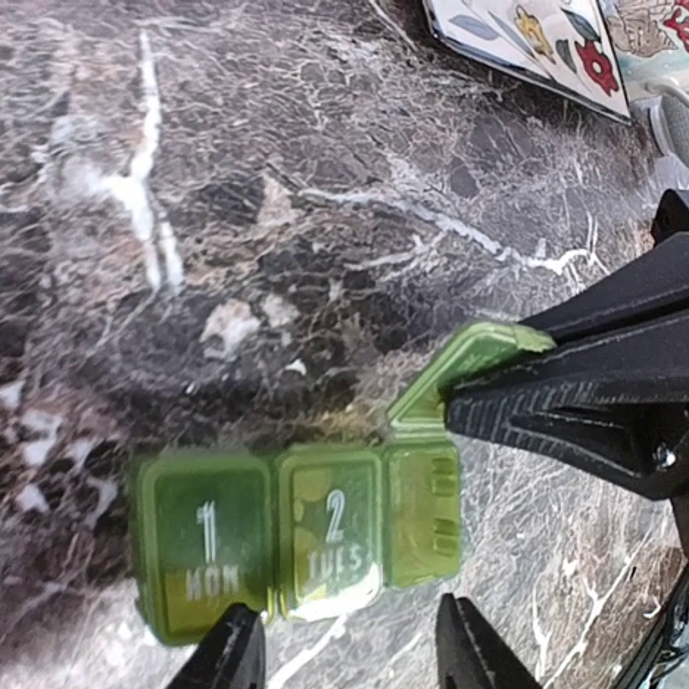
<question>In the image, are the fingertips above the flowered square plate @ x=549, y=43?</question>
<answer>no</answer>
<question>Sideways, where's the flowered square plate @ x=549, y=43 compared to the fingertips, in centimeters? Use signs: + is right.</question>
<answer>11.0</answer>
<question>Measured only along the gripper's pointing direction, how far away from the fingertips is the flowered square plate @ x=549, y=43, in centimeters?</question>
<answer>20.9</answer>
